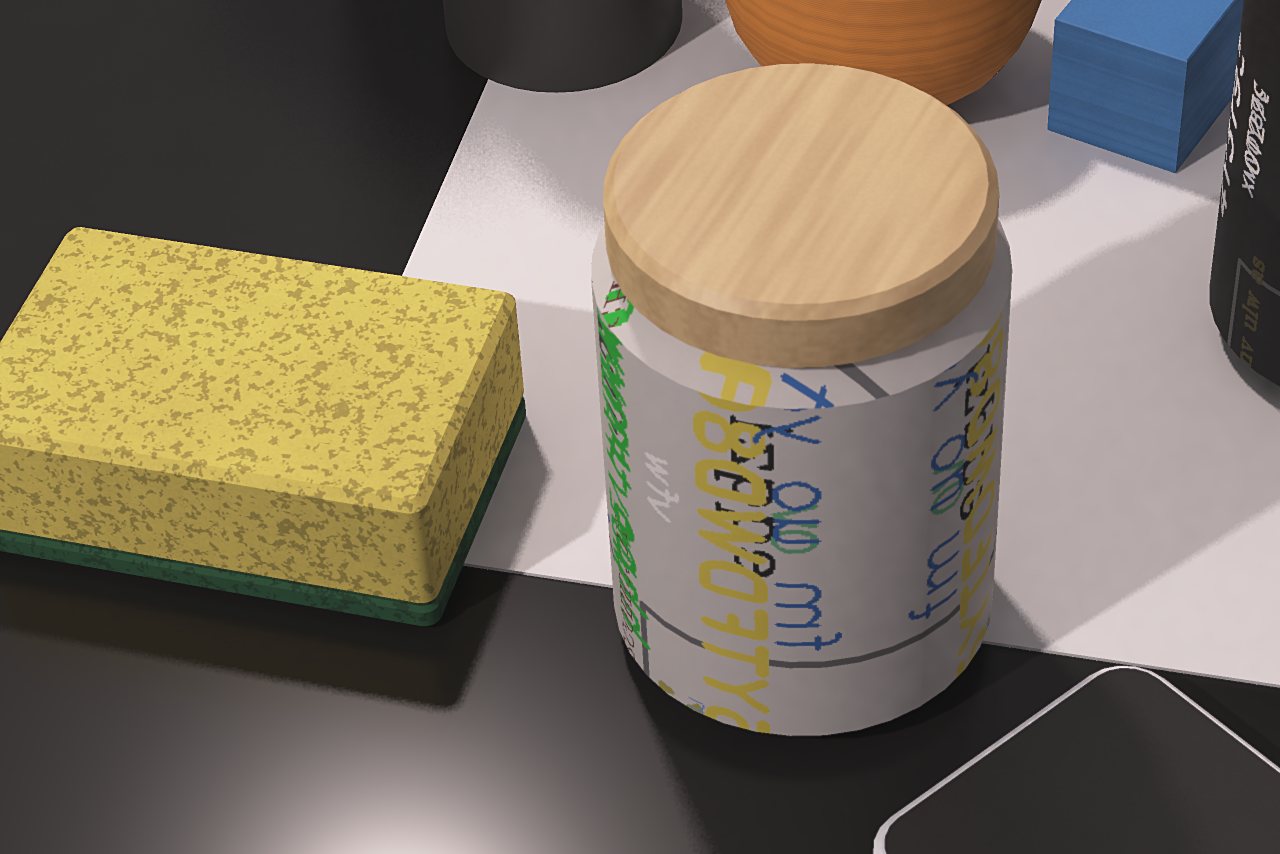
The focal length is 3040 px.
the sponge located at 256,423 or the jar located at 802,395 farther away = sponge
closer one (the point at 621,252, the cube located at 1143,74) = point at 621,252
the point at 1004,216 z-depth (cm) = 70.7
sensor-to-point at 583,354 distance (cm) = 67.9
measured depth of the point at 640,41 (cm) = 74.5
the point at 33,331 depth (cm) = 63.8
